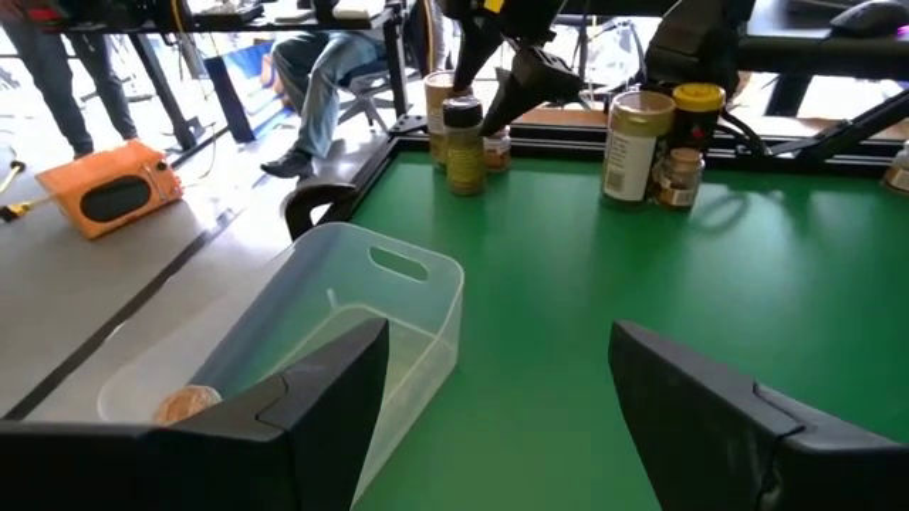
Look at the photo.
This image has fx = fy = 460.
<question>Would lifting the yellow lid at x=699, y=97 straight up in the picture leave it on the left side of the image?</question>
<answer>No.</answer>
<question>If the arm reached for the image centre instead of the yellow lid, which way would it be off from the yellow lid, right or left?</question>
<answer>Left.</answer>
